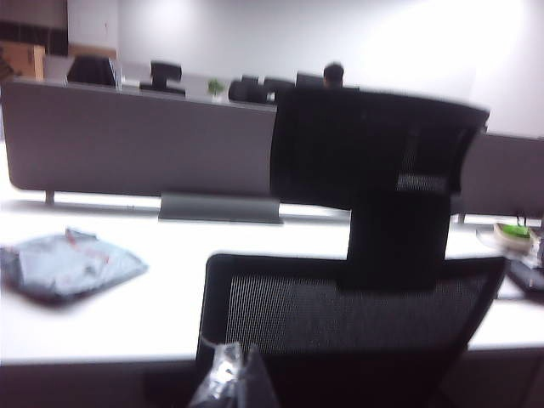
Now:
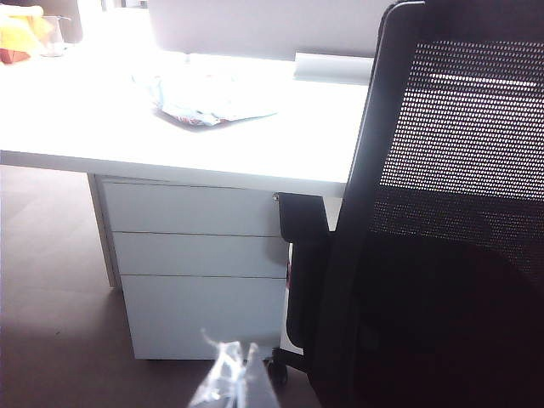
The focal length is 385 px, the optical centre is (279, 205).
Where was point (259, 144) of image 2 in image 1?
[120, 318]
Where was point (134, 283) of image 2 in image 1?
out of view
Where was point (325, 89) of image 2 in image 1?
[188, 230]
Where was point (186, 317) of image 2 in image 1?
out of view
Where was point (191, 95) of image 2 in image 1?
[51, 268]
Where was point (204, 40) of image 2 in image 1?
[68, 181]
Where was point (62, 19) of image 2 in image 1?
out of view
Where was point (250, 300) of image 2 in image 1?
out of view
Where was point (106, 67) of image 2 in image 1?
out of view
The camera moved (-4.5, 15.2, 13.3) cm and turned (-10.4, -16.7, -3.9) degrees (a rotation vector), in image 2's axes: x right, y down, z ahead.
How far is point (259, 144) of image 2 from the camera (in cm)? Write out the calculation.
In image 1: (120, 318)
Lens distortion: small
Corrected for the turn = (120, 318) rotated by (10.4, 16.7, 3.9) degrees = (239, 233)
Disparity in y = 233 - 144 = 89 px
Pixels from centre = 233 - 205 = 28 px
Depth = (focal length × move down - pixels from centre × move ahead) / disparity = (385 × 15.2 - 28 × 13.3) / 89 = (5852 - 372.4) / 89 = 5479.6 / 89 = 61.6 cm
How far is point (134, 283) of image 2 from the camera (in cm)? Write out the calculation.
In image 1: out of view, so can't triangulate
Estimated depth ≈ 99.0 cm
